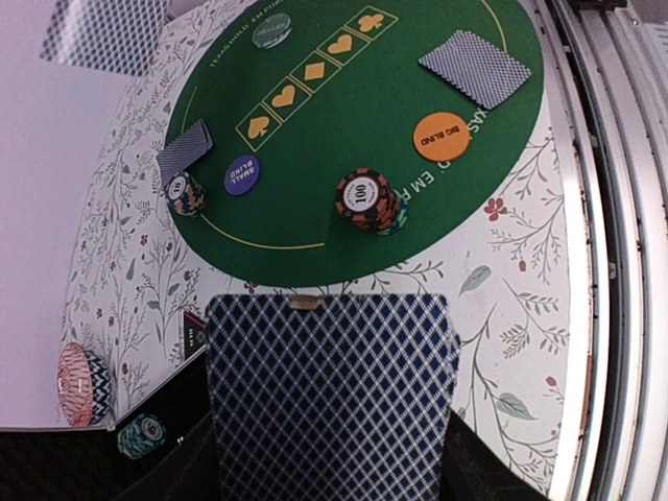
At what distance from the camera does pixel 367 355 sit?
74 mm

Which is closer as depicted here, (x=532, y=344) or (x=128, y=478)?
(x=532, y=344)

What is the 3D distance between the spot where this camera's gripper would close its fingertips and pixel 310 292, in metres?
0.210

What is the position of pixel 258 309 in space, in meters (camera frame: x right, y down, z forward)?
(-0.016, 0.014, 0.077)

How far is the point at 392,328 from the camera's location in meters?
0.075

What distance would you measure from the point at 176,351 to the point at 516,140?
39.3 centimetres

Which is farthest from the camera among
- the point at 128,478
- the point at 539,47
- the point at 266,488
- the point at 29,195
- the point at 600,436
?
the point at 29,195

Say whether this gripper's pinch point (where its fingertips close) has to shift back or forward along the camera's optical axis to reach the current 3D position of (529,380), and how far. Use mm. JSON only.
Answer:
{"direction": "forward", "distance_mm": 119}

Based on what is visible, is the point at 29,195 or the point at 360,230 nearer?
the point at 360,230

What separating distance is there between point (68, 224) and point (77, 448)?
39.8cm

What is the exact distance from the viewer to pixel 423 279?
26.6 centimetres

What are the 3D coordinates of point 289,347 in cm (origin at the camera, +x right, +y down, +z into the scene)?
(-0.9, 2.2, 7.6)

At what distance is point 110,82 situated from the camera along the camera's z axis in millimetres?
570

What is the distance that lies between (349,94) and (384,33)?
3.52 inches

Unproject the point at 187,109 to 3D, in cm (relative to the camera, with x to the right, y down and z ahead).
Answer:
(-20.6, -19.6, 45.8)

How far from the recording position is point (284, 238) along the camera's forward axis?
1.073 ft

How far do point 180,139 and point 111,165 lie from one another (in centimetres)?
21.0

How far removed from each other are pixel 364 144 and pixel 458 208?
4.18 inches

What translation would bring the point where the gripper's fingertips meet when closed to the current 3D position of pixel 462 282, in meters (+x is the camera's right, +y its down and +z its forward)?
(0.098, -0.024, 0.159)

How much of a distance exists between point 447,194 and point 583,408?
0.203m

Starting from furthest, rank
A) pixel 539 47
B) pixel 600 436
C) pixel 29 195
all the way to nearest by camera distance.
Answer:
1. pixel 29 195
2. pixel 539 47
3. pixel 600 436

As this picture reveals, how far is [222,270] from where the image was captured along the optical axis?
1.150 ft

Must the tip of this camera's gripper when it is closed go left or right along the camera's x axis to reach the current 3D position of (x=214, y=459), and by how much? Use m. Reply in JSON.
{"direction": "left", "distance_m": 0.029}

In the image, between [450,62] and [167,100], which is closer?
[450,62]

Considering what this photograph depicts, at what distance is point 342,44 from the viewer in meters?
0.363

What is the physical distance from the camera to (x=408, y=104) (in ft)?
1.007

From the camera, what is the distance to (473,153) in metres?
0.271
